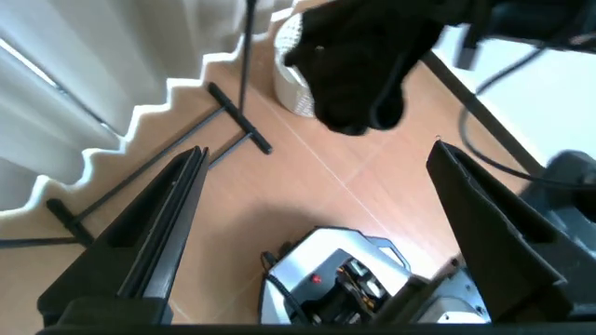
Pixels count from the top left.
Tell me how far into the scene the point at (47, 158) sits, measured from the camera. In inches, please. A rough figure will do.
39
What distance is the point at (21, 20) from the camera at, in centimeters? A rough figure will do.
62
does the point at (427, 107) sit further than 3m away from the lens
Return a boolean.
false
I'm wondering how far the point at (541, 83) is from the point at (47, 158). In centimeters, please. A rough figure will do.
197
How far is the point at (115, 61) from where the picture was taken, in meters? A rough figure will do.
0.93
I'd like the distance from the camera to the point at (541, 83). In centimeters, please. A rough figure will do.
135
